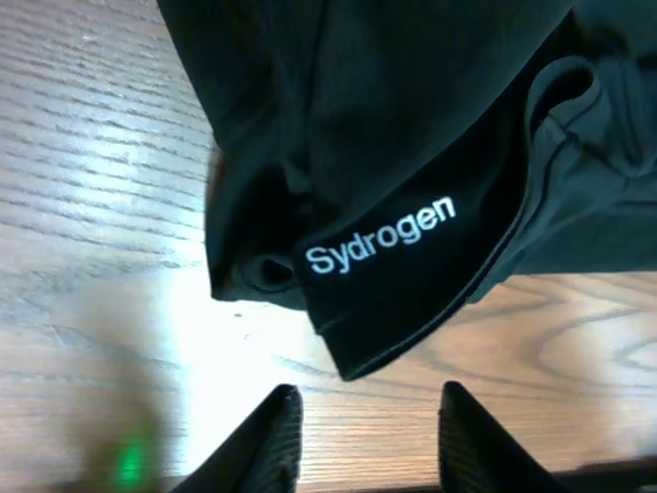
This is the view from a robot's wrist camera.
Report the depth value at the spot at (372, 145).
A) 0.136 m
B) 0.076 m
A
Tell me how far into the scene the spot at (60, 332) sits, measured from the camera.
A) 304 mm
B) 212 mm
B
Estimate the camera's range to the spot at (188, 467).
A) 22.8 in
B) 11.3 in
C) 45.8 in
B
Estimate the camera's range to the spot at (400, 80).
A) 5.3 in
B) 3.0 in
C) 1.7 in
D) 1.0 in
A
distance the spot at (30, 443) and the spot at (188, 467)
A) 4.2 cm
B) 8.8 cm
B
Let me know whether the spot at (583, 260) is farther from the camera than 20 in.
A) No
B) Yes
A
